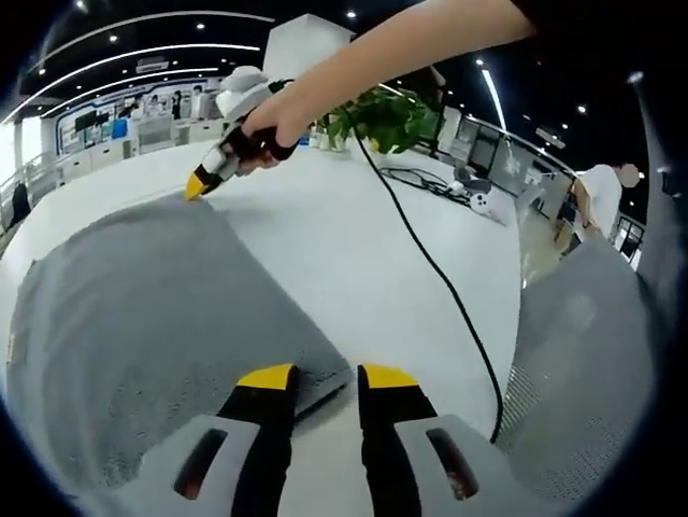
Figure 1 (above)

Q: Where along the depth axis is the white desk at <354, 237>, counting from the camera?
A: 293 millimetres.
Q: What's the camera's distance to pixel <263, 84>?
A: 216 millimetres.
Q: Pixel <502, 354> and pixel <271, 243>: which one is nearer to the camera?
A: Pixel <502, 354>.
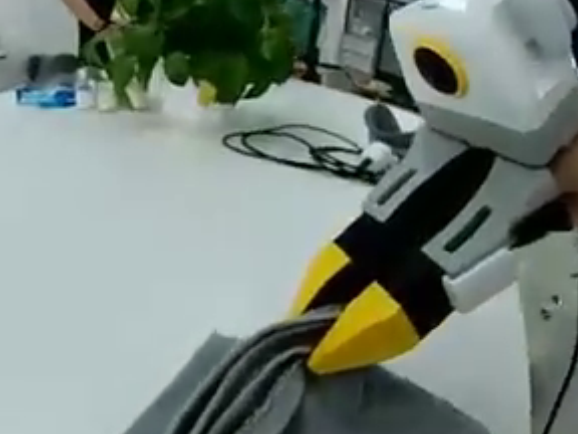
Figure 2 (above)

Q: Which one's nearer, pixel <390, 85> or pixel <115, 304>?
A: Pixel <115, 304>.
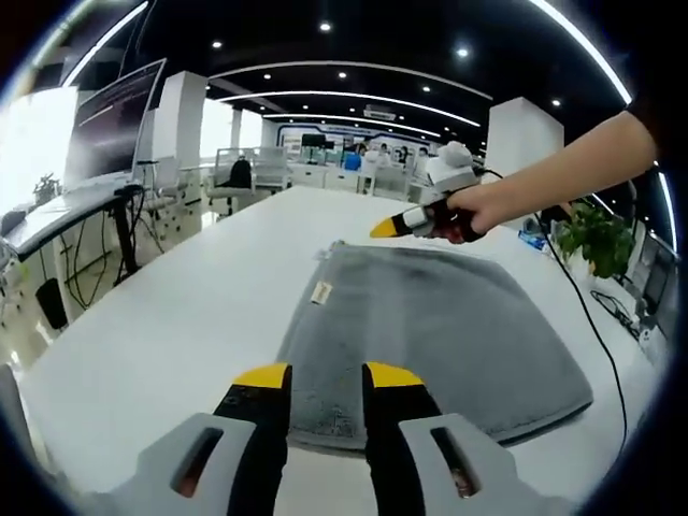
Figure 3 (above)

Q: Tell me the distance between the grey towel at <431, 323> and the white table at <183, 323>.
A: 267 millimetres.
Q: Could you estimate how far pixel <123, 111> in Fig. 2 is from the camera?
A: 783 millimetres.
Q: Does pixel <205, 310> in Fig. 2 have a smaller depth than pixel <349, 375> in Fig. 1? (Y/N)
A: N.
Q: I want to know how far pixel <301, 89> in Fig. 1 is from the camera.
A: 187 millimetres.
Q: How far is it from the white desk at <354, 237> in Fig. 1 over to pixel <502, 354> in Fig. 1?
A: 228 millimetres.
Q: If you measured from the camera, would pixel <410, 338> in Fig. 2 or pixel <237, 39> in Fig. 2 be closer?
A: Pixel <410, 338> in Fig. 2.
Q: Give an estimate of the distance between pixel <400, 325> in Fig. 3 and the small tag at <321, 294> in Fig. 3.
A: 99 millimetres.
